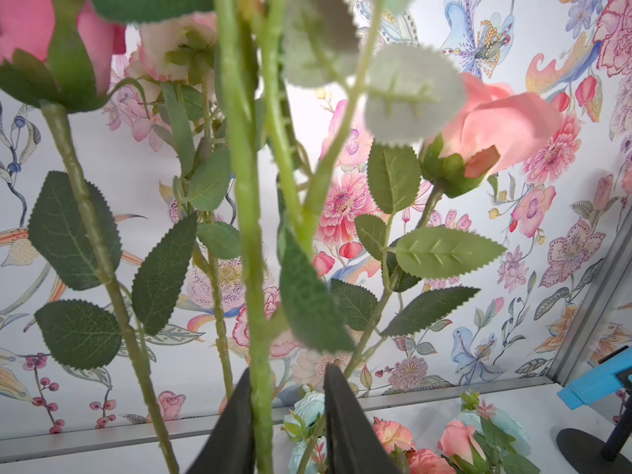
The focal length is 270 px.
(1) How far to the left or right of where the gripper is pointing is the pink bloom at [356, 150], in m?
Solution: That's 0.088 m right.
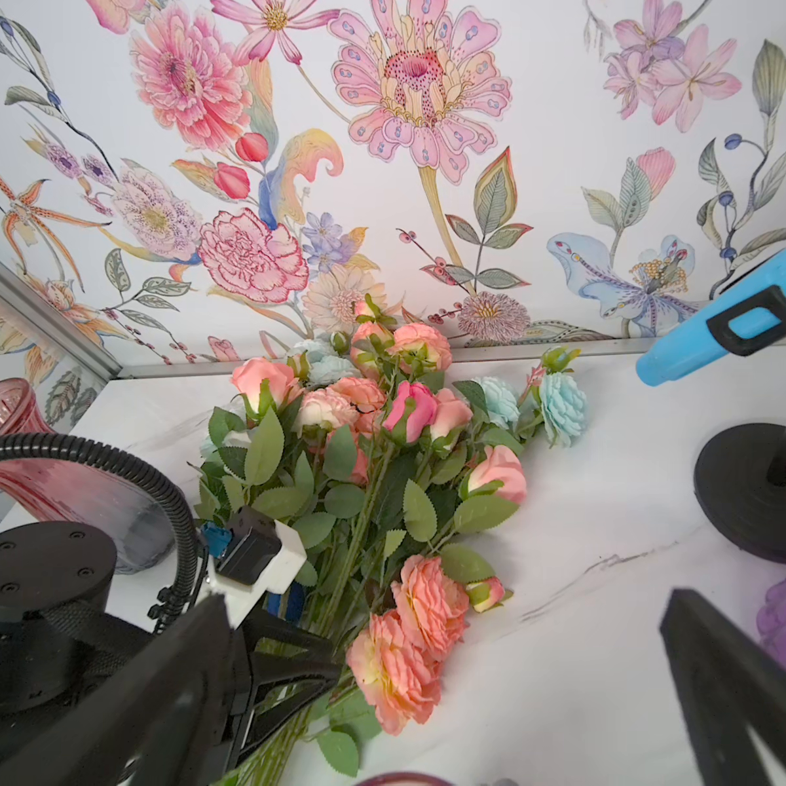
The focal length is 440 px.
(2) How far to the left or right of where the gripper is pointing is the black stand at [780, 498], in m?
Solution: That's 0.263 m right.
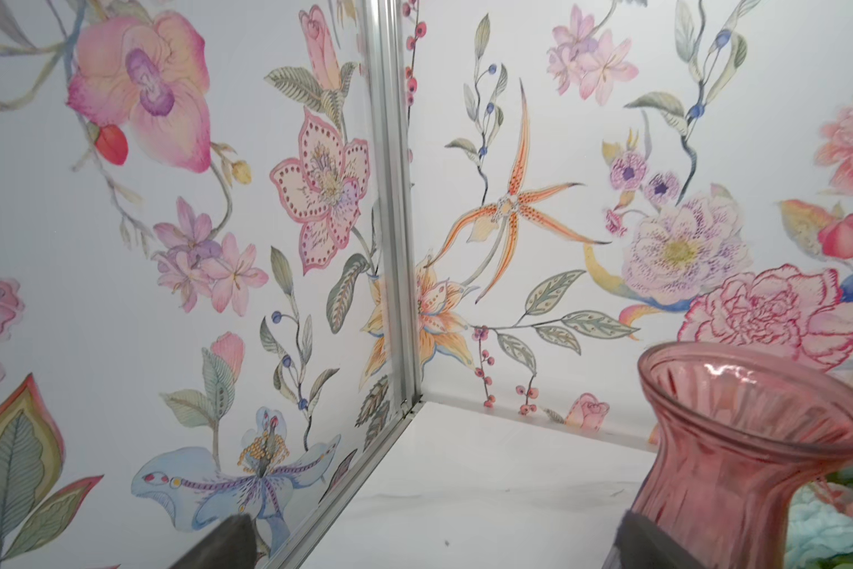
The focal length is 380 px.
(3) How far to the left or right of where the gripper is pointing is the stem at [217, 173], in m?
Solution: That's 0.185 m left.
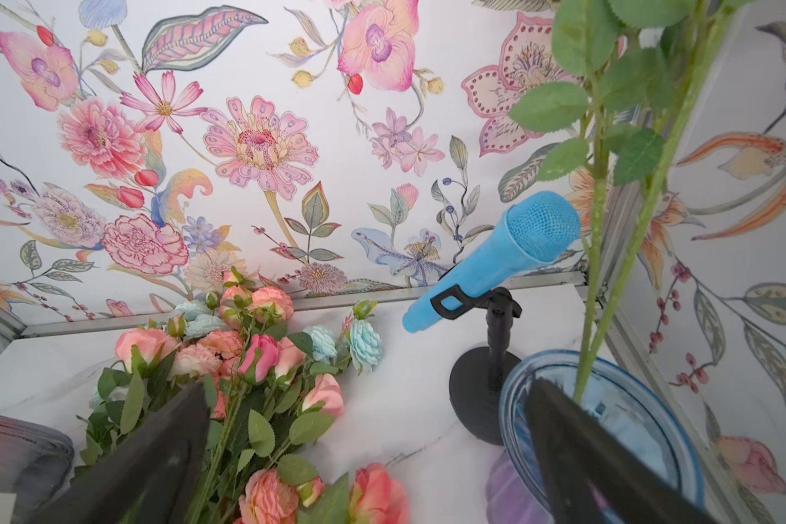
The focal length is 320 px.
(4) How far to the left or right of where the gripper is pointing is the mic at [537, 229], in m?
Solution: That's 0.122 m right.
